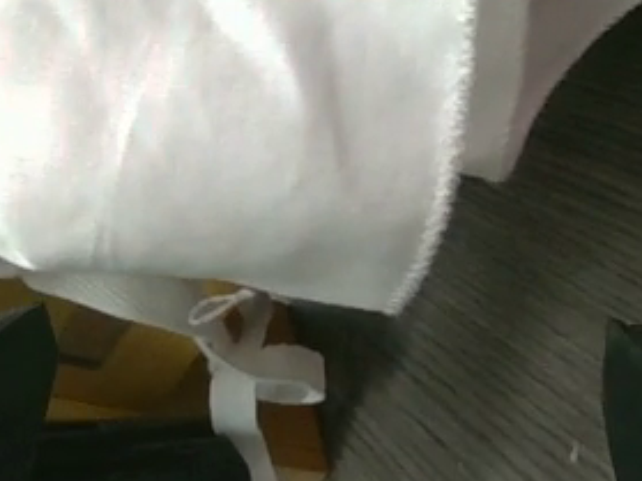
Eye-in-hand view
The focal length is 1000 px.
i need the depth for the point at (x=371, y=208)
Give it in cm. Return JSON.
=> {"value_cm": 11.8}
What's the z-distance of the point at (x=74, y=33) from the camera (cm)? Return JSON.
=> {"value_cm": 11.6}
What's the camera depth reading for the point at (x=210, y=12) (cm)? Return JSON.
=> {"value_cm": 11.3}
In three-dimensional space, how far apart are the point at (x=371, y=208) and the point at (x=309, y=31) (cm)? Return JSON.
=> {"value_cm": 2.2}
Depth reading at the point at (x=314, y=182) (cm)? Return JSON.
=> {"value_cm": 11.6}
